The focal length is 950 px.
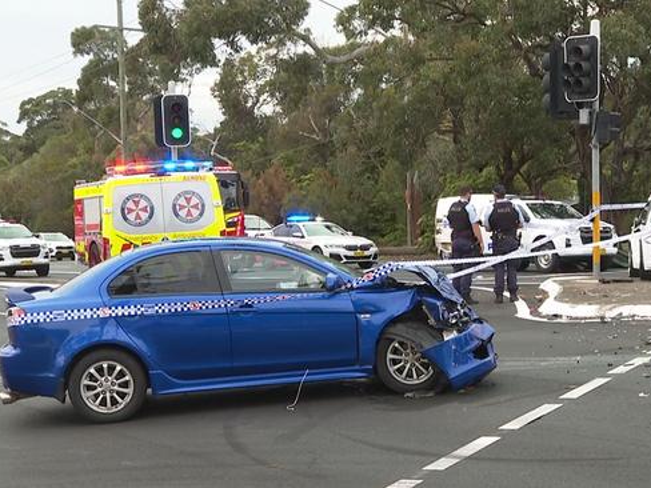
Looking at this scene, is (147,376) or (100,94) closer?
(147,376)

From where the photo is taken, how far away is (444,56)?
2821 centimetres

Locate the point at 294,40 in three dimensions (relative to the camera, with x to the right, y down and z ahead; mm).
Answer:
(-1275, -8295, 38690)

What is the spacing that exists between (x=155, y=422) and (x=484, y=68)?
67.9 ft

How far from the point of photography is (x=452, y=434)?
6758 mm

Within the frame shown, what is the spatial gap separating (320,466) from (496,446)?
1.22 m

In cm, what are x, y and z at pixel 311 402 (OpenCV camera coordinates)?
(-12, 134, 806)

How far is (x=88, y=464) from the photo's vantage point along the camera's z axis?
644 cm

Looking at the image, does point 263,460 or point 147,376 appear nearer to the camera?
point 263,460

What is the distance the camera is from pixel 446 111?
30651mm

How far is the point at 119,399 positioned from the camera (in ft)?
25.2

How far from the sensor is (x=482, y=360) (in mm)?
8185

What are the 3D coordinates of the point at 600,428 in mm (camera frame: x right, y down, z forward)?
(1971, 1323, 6718)

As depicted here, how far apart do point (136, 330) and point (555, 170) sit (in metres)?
30.8

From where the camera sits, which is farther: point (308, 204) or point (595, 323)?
point (308, 204)

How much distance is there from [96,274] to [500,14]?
20.4 metres

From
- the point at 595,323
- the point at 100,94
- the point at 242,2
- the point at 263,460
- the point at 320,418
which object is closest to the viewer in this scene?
the point at 263,460

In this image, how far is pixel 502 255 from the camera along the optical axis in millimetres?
14129

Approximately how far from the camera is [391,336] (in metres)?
7.94

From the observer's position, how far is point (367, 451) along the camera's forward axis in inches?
253

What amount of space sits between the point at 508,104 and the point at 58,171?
156 feet

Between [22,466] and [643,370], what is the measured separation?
5.53m

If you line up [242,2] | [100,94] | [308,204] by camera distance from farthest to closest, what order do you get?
[100,94], [308,204], [242,2]
